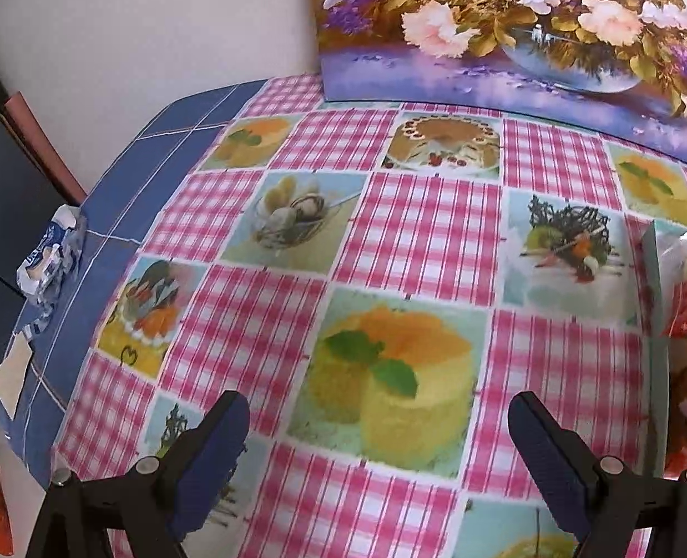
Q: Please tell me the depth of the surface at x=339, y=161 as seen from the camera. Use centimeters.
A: Somewhere near 33.9 cm.
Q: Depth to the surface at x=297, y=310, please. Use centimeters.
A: 25.5 cm.
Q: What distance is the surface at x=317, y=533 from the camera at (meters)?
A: It's about 0.167 m away.
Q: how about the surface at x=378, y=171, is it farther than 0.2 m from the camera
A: yes
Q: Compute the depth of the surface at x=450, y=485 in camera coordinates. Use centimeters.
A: Depth: 16.7 cm.
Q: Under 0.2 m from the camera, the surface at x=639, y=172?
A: no
